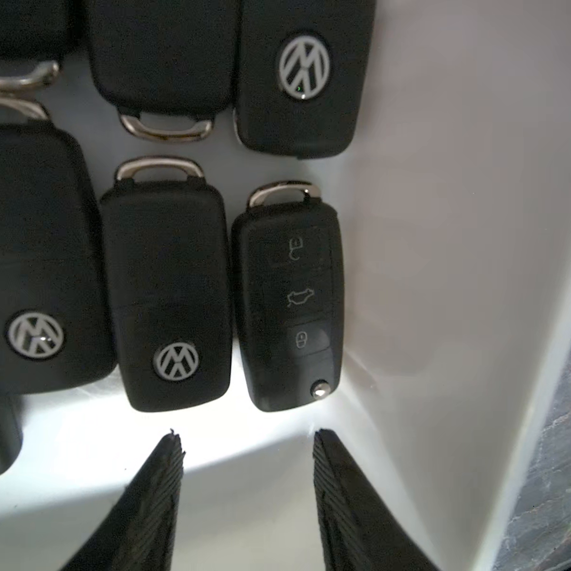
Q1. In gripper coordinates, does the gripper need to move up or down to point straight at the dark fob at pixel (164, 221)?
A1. up

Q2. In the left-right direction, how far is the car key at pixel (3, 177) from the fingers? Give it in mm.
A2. 53 millimetres left

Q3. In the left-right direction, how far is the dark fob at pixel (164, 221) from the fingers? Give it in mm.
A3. 21 millimetres left

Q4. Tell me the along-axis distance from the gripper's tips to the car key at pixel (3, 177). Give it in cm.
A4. 0.8 centimetres

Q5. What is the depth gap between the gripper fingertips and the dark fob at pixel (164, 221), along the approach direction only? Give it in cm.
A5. 1.4 centimetres

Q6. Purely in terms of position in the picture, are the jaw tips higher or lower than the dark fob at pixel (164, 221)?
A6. lower

